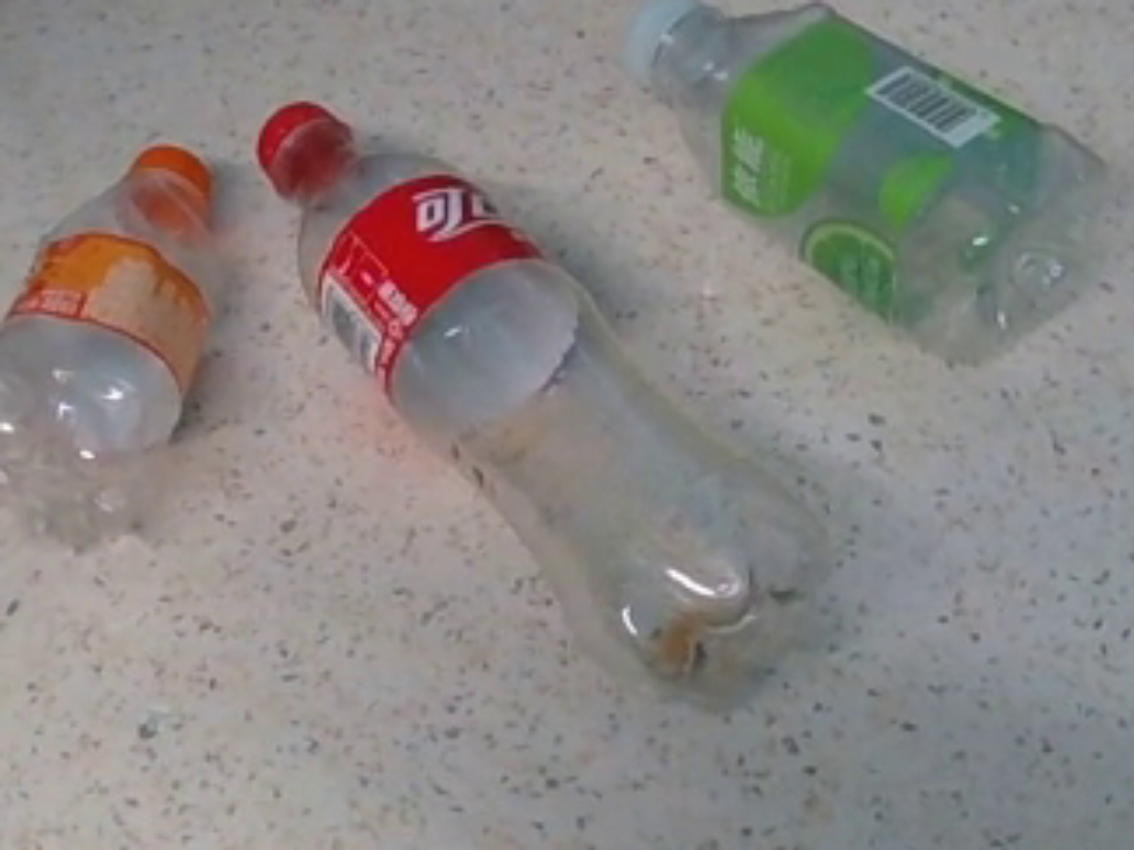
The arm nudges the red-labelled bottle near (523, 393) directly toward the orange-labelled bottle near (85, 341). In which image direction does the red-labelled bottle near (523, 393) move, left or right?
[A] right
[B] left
[B]
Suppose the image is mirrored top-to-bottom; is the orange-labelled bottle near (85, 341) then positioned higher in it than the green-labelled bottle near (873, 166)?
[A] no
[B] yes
[B]
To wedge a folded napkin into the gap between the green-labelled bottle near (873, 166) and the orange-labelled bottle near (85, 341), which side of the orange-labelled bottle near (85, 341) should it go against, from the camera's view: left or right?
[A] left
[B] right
[B]
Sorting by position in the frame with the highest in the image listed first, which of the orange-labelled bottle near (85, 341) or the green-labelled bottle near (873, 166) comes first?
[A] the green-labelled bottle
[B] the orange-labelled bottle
[A]
